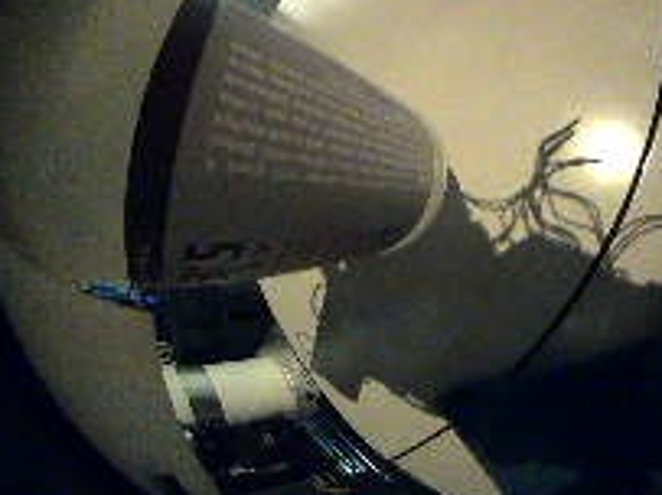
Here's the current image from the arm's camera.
How far does the camera sit from pixel column 487, row 66 (cm)? No need to be exact. Don't use digits. Answer: twelve centimetres
Depth reading at pixel column 503, row 314 (cm)? No need to be exact. Don't use digits. Answer: thirteen centimetres
Depth-wise, pixel column 487, row 76 or pixel column 373, row 60: which comes first? Answer: pixel column 487, row 76
Guess how far pixel column 510, row 21 is from the lens. (Unit: cm) No need to be exact. Don't use digits. Answer: nine centimetres
Tell me if pixel column 392, row 346 is nearer to the camera than 8.9 centimetres. Answer: no
what's the real distance pixel column 373, row 60 to pixel column 392, row 346
(Unit: cm) No need to be exact. Don't use digits. Answer: twenty-eight centimetres
What depth would a depth sensor at the camera report for pixel column 588, row 170 (cm)? No need to be exact. Don't use digits. Answer: eight centimetres
